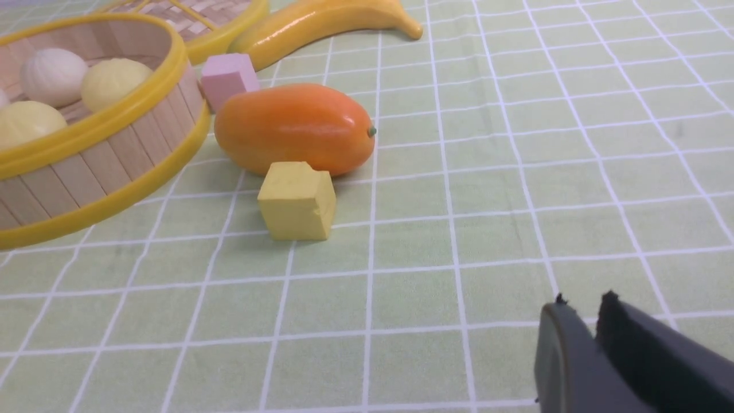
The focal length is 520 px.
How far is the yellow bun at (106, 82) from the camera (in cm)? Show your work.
Physical size ≈ 4.9 cm
Endpoints: (82, 99), (138, 62)
Size in the image = √((138 − 82)² + (99 − 62)²) = 67 px
Depth = focal length × physical size / size in the image = 520 × 4.9 / 67 = 38.0 cm
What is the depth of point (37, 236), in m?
0.348
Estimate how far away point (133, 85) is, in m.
0.383
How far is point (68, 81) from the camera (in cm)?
41.6
